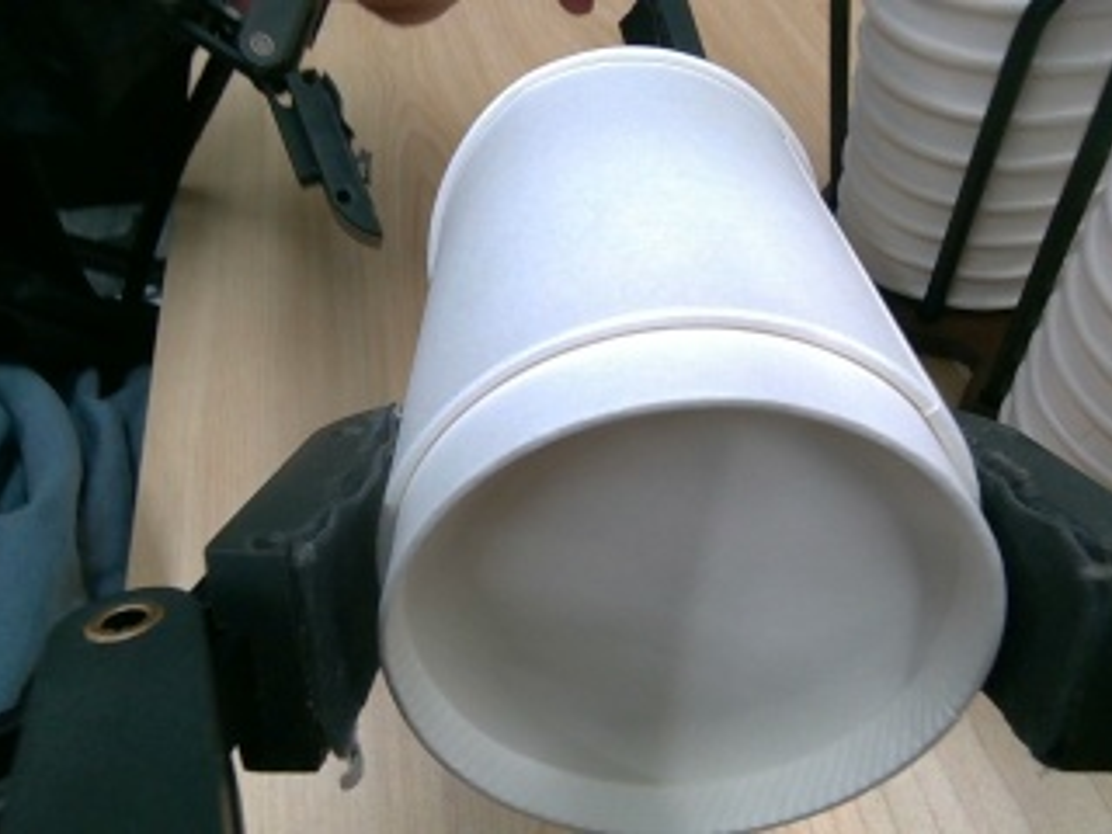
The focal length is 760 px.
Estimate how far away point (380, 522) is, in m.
0.077
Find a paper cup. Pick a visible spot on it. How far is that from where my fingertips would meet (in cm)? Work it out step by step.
Where the fingertips would meet: pixel (656, 460), depth ≈ 11.2 cm
Paper cup: pixel (693, 616), depth ≈ 7.9 cm
Ahead = object depth − fingertip depth = 7.9 − 11.2 = -3.3 cm
Right of the fingertips ≈ 0.1 cm
Down from the fingertips ≈ 1.4 cm
Distance = √(ahead² + right² + down²) = √((-3.3)² + 0.1² + 1.4²) = 3.6 cm
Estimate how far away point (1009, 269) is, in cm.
23.3
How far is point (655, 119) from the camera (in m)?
0.105
